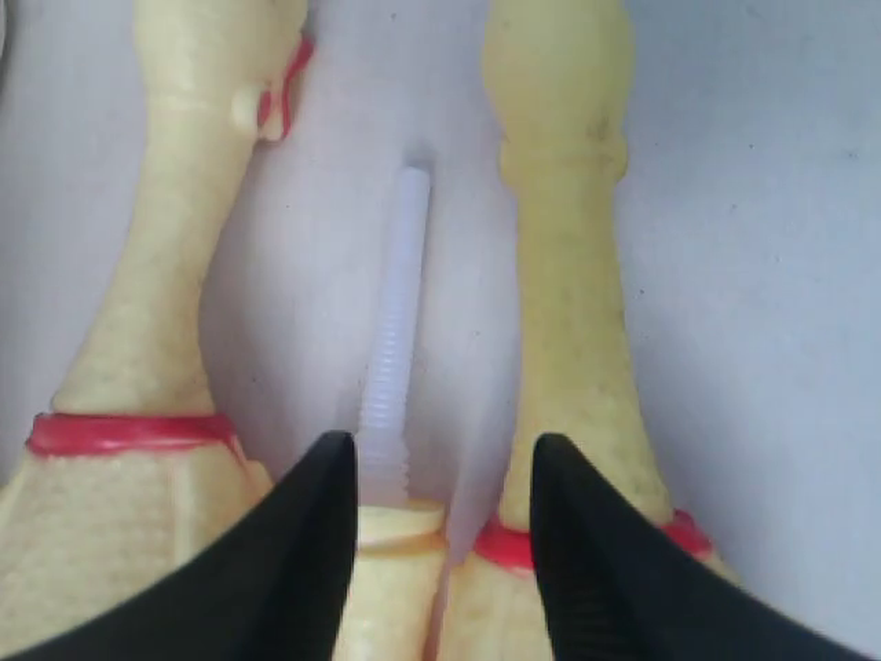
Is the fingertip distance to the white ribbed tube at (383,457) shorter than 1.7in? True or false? False
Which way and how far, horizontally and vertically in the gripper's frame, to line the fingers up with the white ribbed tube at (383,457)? Left by 0.7in, down by 1.6in
